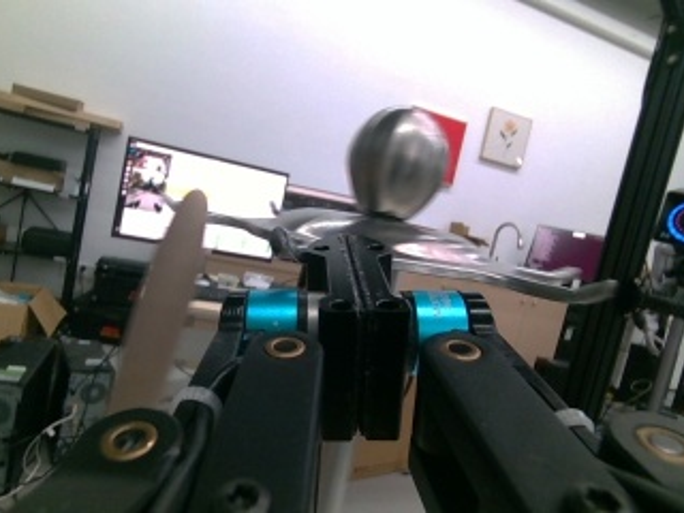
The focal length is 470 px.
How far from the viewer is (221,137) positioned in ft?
9.371

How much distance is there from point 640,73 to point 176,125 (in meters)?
3.745

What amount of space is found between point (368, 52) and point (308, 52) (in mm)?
427

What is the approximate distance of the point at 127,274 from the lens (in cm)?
257.2

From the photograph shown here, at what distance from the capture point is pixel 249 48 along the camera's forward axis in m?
2.849

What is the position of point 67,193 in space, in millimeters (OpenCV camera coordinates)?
(-1551, -357, 2486)

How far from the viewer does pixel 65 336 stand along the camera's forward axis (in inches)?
92.93

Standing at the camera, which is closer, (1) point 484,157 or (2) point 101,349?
(2) point 101,349

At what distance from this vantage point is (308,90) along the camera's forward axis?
9.946 ft

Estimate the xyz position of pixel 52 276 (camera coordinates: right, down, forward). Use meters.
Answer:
(-1.696, 0.118, 2.569)

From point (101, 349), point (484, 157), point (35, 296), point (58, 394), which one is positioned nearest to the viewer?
point (58, 394)

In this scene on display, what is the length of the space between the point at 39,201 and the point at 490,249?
3111mm

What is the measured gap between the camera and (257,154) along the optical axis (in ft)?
9.694

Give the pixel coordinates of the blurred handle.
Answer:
[165, 298]

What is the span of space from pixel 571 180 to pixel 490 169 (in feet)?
2.521

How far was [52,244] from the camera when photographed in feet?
8.131

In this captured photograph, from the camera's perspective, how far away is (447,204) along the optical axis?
3.514m

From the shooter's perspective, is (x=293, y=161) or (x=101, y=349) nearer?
(x=101, y=349)
